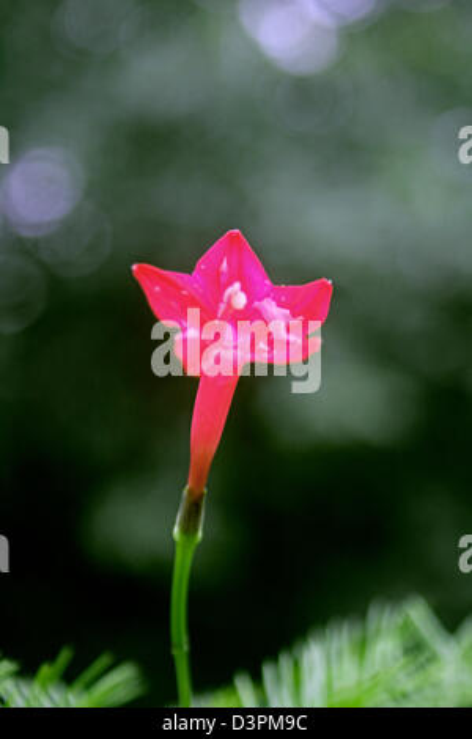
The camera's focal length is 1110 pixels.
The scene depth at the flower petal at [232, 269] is 10.7 centimeters.
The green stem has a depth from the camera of 10.8 centimeters.
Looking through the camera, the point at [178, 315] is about 10.3 centimeters away.
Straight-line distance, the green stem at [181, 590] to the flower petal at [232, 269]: 3.2 centimeters.
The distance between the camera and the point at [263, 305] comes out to 10.5 centimeters.
